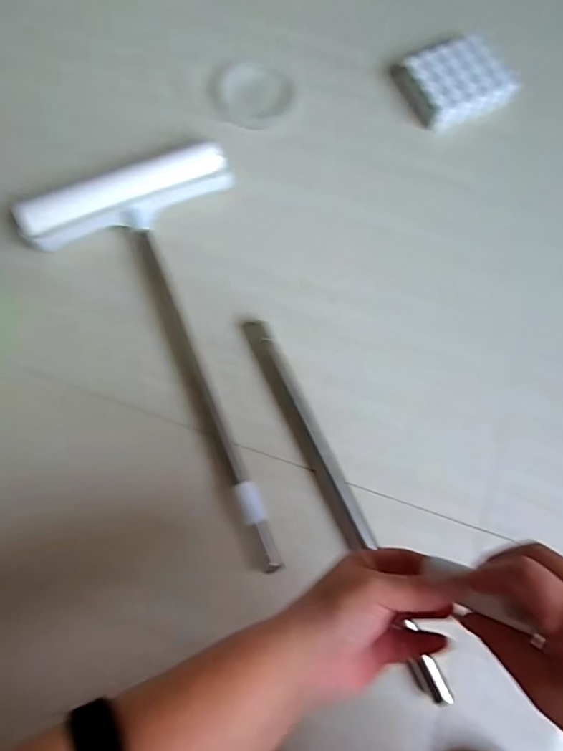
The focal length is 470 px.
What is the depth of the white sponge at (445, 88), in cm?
62.3
